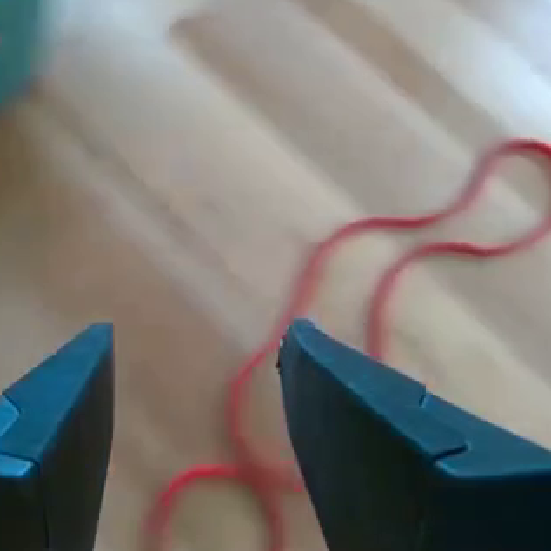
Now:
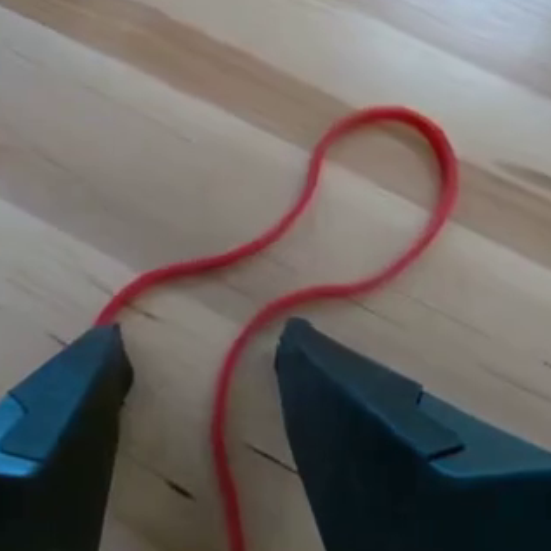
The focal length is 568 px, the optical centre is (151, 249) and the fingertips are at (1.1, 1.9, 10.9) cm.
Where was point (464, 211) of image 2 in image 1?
out of view
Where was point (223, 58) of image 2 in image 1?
[435, 78]
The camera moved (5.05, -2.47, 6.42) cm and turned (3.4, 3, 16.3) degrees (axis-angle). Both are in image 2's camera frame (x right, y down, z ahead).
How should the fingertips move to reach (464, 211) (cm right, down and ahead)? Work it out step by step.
In image 1: out of view, so can't triangulate
Estimated depth ≈ 12.5 cm
Right of the camera = (x - centre x) · depth / focal length = (464 - 151) · 12.5 / 568 = 6.9 cm
Down from the camera = (y - centre y) · depth / focal length = (211 - 249) · 12.5 / 568 = -0.8 cm
Offset = (right, down, depth) - fingertips = (6.9, -0.8, 12.5) - (1.1, 1.9, 10.9) = (5.8, -2.7, 1.6) cm
Would closing now pinch that exact spot? no
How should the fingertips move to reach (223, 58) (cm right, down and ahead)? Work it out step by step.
In image 1: (435, 78)
Lens distortion: small
With the camera's turn undone = (435, 78) rotated by (-3.4, -3, -16.3) degrees = (342, 52)
Parallax in x = 342 - 223 = 119 px
Pixels from centre = 342 - 151 = 191 px
Depth = (focal length · move right - pixels from centre · move ahead) / parallax = (568 · 5.05 - 191 · 6.42) / 119 = (2868.4 - 1226.22) / 119 = 1642.18 / 119 = 13.8 cm
Right of the camera = (x - centre x) · depth / focal length = (223 - 151) · 13.8 / 568 = 1.7 cm
Down from the camera = (y - centre y) · depth / focal length = (58 - 249) · 13.8 / 568 = -4.6 cm
Offset = (right, down, depth) - fingertips = (1.7, -4.6, 13.8) - (1.1, 1.9, 10.9) = (0.6, -6.5, 2.9) cm
Would closing now pinch that exact spot? no
